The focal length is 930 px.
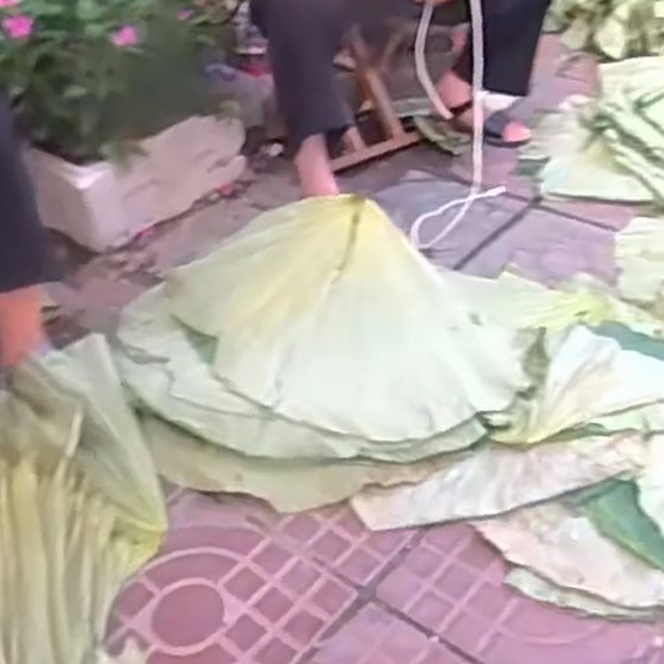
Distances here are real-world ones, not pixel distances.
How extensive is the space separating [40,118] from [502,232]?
3.003 feet

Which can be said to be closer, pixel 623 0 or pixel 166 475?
pixel 166 475

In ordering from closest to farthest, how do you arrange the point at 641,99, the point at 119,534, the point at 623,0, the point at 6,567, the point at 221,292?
1. the point at 6,567
2. the point at 119,534
3. the point at 221,292
4. the point at 641,99
5. the point at 623,0

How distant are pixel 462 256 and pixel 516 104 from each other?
25.91 inches

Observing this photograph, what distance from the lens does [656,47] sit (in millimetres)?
2182

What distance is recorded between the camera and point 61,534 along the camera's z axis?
3.641ft

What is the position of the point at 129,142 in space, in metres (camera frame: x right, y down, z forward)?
(-0.374, -0.350, 1.719)

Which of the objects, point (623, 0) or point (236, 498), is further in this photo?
point (623, 0)

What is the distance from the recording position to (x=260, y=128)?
7.303ft

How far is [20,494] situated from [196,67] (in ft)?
2.953

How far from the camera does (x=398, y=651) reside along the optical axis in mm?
1094

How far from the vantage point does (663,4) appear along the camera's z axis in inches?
85.03

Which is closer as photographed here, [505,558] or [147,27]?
[505,558]

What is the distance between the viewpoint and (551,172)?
1.896m

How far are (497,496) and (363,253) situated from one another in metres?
0.404

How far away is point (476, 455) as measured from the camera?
127.5 centimetres

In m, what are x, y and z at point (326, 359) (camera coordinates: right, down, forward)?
(-0.008, 0.039, 1.350)

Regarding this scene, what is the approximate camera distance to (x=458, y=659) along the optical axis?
1077mm

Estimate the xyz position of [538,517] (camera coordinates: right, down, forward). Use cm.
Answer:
(26.4, 23.7, 119.9)

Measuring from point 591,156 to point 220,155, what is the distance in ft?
2.494

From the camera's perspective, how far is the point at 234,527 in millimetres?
1301

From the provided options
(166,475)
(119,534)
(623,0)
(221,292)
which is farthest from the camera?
(623,0)

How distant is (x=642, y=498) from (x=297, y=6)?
968mm
